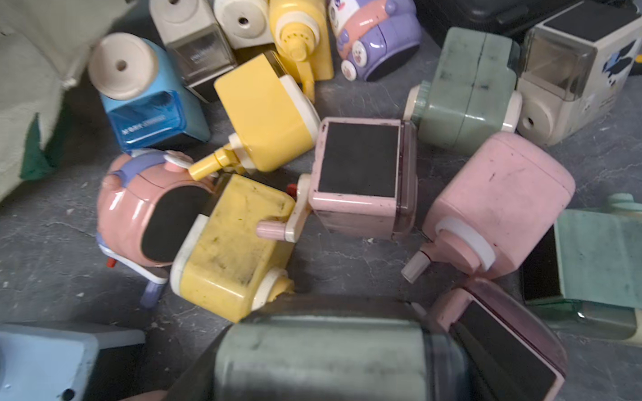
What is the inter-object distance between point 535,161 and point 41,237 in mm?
391

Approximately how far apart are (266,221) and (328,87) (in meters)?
0.160

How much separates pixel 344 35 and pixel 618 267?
0.779 feet

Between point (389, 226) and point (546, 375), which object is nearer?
point (546, 375)

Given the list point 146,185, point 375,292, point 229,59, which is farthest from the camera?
point 229,59

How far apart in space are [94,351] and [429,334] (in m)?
0.206

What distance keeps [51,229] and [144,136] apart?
0.129 metres

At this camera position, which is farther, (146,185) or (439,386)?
(146,185)

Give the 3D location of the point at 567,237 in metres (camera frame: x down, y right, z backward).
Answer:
(0.020, 0.146, -0.167)

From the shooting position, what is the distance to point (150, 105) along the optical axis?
0.842 ft

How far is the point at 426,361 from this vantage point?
0.064 m

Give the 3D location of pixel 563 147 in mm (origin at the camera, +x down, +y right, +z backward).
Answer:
(-42, 208, -238)

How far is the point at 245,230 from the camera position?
21.0 cm

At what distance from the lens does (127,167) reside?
214mm

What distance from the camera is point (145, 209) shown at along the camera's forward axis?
20.4 cm

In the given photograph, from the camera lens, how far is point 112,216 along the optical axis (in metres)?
0.211

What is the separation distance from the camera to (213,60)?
0.259 m

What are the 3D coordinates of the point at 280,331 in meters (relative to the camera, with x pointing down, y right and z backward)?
(0.028, -0.009, -0.072)

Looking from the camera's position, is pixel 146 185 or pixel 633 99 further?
pixel 633 99

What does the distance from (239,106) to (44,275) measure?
21.1 cm

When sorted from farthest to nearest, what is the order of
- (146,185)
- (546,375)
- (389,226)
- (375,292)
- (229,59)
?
(229,59), (375,292), (146,185), (389,226), (546,375)

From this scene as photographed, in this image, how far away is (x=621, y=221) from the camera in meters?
0.164

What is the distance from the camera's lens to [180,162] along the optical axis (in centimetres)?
21.4
